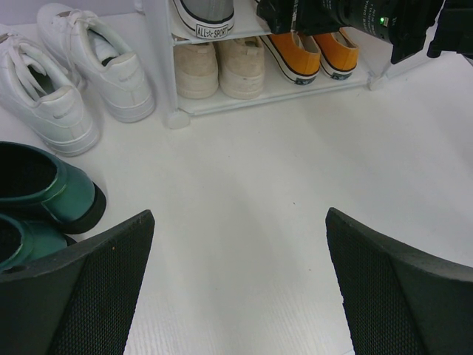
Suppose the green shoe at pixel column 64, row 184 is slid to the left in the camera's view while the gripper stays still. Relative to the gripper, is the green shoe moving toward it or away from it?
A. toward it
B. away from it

B.

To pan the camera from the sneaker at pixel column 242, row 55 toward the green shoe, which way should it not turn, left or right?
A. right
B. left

A.

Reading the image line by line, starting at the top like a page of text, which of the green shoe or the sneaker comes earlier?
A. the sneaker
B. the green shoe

A.

